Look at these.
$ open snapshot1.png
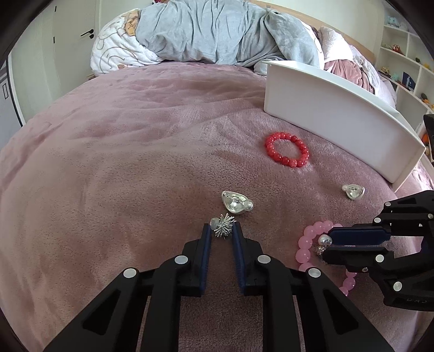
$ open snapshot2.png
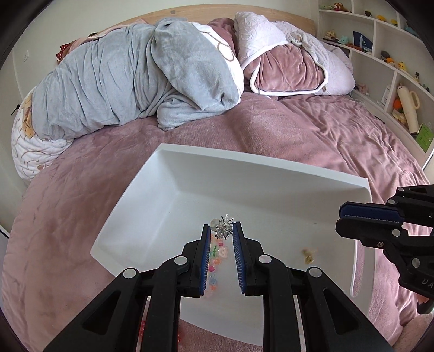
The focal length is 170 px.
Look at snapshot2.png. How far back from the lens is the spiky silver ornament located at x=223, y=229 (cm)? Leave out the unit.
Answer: 12.2
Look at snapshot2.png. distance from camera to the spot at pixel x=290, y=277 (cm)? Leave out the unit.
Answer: 6.8
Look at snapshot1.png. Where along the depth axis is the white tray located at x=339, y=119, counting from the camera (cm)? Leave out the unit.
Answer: 18.7
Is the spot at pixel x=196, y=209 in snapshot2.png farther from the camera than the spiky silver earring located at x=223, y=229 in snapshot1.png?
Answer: yes
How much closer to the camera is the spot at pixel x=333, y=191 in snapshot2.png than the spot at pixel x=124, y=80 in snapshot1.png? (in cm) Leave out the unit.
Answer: 22.2
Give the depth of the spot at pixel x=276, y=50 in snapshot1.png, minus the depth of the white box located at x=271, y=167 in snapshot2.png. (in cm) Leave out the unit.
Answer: 28.0
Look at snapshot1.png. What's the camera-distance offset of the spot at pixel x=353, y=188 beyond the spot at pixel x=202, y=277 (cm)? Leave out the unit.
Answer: 7.1
